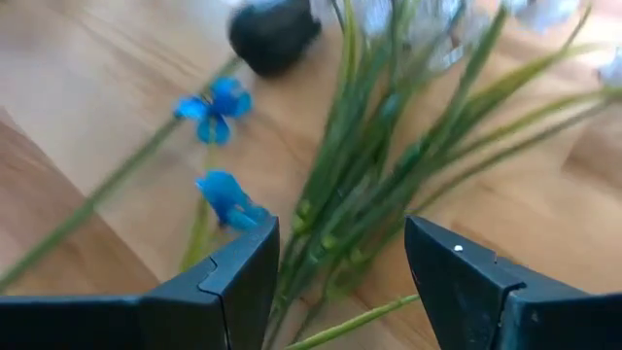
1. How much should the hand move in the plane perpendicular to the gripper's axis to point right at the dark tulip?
3.1 centimeters to the left, then 6.9 centimeters up
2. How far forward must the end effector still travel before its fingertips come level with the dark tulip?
around 6.4 centimeters
